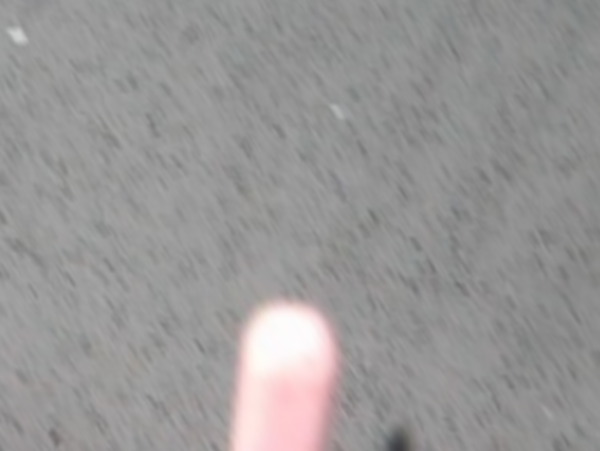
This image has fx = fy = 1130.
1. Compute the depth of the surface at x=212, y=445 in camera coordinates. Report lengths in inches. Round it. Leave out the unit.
12
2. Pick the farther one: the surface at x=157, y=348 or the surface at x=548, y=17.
surface at x=548, y=17
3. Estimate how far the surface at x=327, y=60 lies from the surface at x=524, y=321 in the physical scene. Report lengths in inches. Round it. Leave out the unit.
5
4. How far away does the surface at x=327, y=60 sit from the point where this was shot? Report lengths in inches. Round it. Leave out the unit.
17
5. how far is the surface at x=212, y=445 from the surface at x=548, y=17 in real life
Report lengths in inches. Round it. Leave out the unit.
9
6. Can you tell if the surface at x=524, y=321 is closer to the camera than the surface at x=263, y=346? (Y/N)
N.
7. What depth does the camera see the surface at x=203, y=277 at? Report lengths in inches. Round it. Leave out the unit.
14
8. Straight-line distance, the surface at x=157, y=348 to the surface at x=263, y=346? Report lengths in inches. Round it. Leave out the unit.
10
